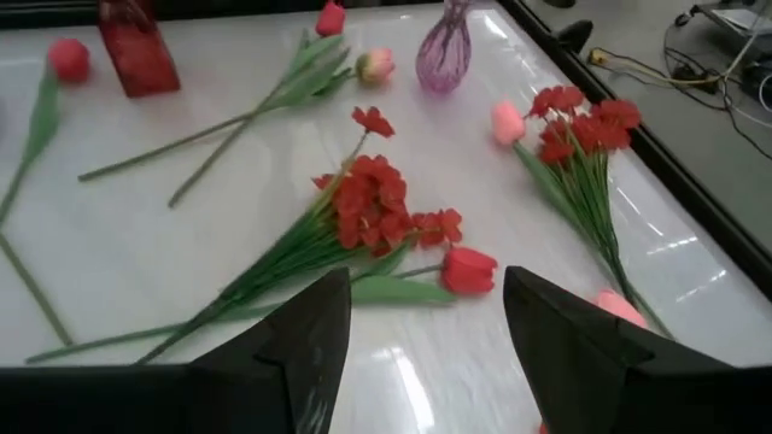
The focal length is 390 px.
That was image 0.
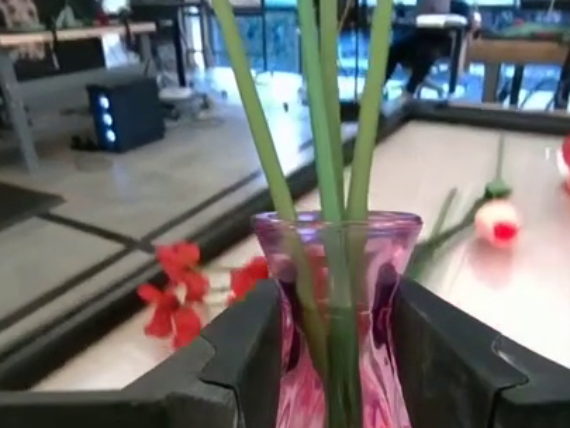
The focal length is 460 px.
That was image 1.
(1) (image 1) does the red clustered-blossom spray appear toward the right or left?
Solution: Left
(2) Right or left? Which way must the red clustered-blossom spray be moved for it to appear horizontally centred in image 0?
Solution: Left
